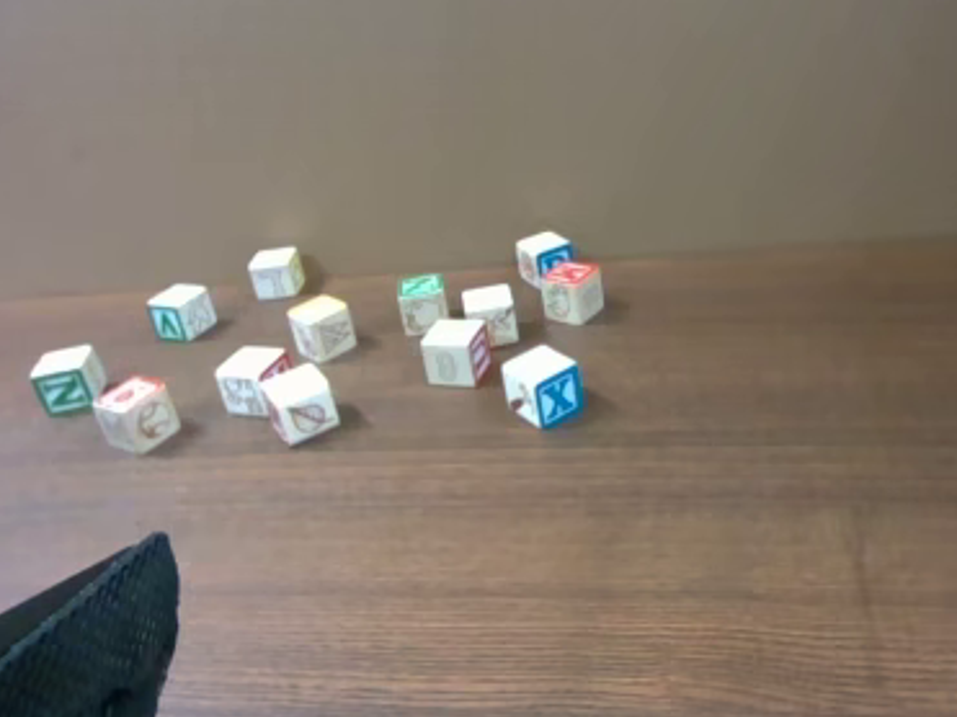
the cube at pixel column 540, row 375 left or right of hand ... left
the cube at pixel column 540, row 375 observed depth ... 44.6 centimetres
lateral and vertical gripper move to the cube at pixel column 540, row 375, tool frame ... 2.3 centimetres left / 16.0 centimetres down
